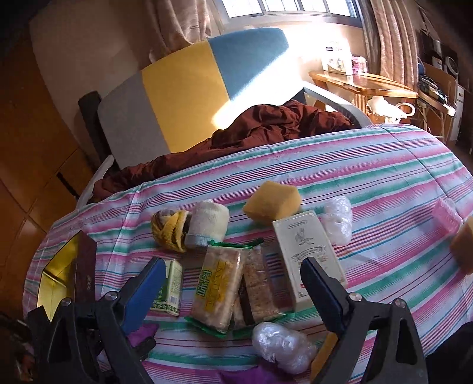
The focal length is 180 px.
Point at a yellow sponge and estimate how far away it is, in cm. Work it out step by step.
Pixel: (273, 201)
Endpoints: (258, 221), (290, 185)
Apparent size = sqrt((290 - 258)^2 + (221 - 185)^2) = 48 px
Actual size ≈ 6.9 cm
Depth = focal length * actual size / apparent size = 180 * 6.9 / 48 = 25.9 cm
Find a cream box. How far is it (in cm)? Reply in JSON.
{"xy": [301, 235], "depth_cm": 18.0}
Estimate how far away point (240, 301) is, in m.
0.179
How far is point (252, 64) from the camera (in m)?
0.663
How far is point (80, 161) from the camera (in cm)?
105.9
